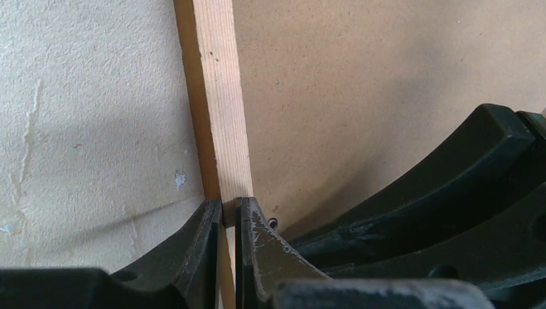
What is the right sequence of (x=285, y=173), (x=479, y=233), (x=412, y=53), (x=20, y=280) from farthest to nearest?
(x=412, y=53), (x=285, y=173), (x=479, y=233), (x=20, y=280)

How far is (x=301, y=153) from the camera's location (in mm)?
171

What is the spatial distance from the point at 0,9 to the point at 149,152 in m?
0.067

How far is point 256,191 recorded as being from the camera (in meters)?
0.165

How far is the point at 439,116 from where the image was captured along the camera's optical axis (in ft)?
0.738

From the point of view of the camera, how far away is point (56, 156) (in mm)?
122

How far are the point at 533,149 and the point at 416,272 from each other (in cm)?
5.7

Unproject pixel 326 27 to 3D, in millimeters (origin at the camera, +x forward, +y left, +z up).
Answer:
(158, -24, 56)

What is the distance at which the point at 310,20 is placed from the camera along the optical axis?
152 millimetres

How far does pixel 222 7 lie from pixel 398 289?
114 millimetres

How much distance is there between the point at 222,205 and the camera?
141 mm

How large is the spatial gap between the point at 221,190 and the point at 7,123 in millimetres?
78

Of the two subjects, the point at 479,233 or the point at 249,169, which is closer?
the point at 479,233

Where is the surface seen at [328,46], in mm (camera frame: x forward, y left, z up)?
(161, -25, 49)

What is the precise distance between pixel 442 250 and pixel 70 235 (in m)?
0.136

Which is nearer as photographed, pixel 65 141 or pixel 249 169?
pixel 65 141

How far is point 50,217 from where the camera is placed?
0.127 metres

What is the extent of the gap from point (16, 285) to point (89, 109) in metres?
0.106

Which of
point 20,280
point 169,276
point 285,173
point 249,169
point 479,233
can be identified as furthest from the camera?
point 285,173

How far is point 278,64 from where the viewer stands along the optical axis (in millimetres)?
150

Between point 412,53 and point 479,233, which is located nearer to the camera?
point 479,233

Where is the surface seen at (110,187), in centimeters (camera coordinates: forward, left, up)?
(13.6, 6.4, -1.3)

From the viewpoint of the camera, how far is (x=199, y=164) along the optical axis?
155 mm
